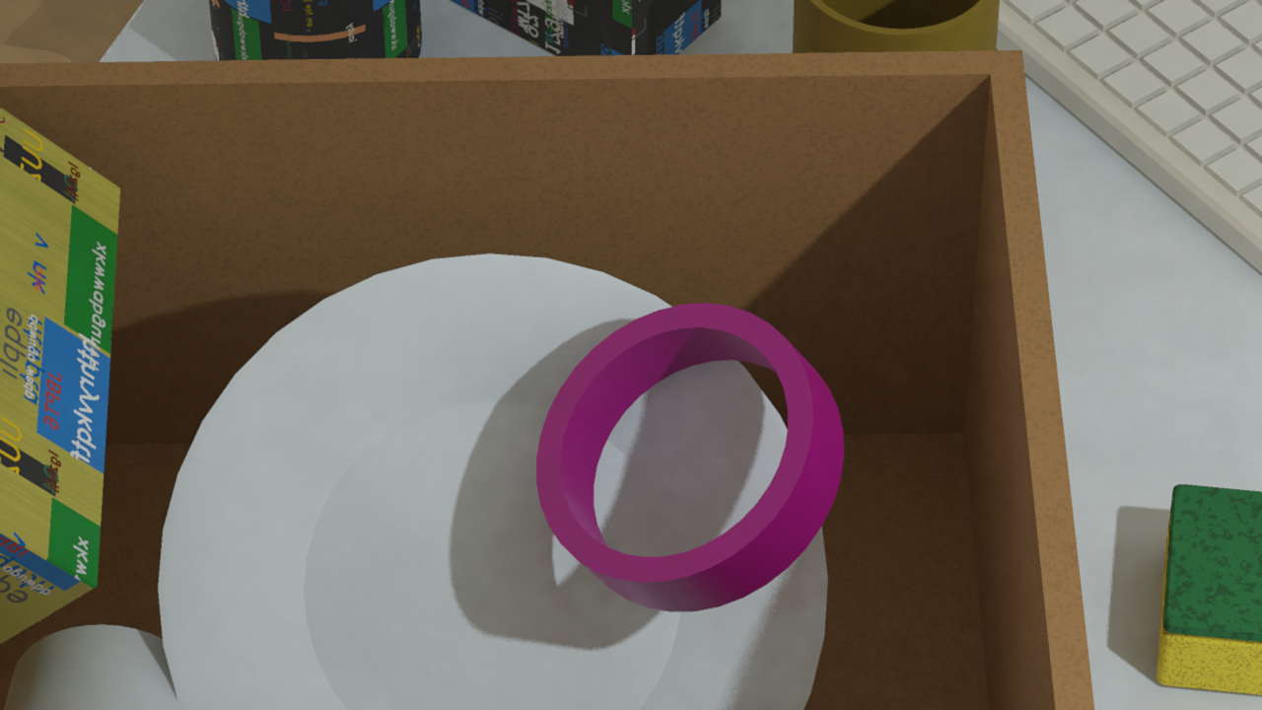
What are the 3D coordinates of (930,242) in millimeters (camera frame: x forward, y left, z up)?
(1462, -98, 37)

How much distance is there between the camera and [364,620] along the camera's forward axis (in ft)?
4.562

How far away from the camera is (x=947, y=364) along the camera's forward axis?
150.4 cm

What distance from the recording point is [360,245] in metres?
1.459

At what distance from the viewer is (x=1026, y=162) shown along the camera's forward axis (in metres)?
1.380

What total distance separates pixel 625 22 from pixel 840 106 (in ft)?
0.733

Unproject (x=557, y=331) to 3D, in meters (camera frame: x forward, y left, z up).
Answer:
(1.398, 0.023, 0.007)

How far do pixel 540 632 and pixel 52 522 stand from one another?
169 millimetres

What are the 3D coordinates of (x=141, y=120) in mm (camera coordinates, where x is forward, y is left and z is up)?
(1418, 156, 74)

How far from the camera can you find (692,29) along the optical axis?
5.463 ft

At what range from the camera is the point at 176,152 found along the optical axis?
4.685ft

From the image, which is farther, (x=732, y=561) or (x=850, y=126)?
(x=850, y=126)

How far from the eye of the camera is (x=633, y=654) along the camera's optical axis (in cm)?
139.3

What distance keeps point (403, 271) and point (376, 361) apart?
2.9 cm

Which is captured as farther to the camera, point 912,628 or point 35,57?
point 35,57

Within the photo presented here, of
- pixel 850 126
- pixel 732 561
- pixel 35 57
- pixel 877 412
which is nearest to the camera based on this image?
pixel 732 561

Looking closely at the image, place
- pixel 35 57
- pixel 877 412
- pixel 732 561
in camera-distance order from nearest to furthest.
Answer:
1. pixel 732 561
2. pixel 877 412
3. pixel 35 57

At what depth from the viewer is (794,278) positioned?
1473mm

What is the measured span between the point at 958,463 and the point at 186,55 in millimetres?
348

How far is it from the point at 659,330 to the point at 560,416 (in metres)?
0.040

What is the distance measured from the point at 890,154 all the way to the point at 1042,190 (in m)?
0.194

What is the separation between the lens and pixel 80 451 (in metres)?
1.332
